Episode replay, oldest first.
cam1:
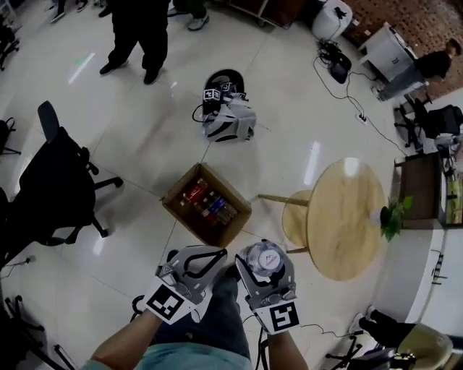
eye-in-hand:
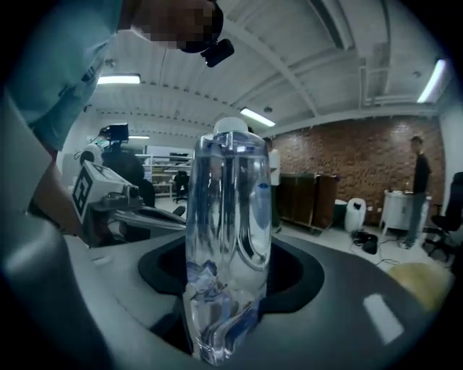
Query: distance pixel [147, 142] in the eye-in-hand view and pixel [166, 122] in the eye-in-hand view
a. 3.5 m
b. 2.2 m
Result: b
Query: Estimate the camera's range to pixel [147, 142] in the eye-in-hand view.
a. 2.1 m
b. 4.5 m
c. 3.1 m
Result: b
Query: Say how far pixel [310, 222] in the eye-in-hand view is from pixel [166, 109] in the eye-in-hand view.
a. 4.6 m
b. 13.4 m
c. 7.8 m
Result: a
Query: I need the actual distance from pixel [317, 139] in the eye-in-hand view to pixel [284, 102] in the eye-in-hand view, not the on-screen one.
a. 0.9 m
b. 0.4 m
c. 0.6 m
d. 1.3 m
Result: d
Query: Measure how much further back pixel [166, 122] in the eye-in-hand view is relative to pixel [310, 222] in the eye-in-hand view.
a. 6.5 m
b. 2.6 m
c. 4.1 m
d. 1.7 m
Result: d
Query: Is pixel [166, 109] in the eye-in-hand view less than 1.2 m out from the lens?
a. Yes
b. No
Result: b
